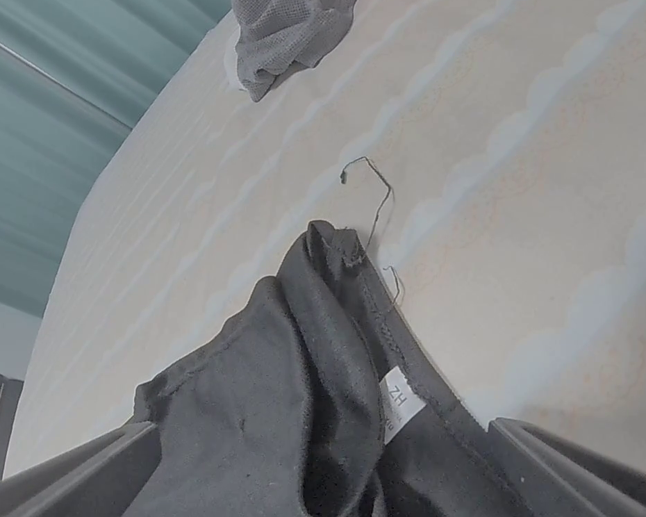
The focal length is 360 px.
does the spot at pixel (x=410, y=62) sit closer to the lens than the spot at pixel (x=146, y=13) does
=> yes
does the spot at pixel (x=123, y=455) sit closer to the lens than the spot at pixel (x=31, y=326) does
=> yes
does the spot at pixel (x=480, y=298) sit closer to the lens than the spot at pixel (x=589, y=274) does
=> no
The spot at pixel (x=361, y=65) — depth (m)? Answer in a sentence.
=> The z-distance from the camera to the spot at pixel (x=361, y=65) is 0.255 meters.
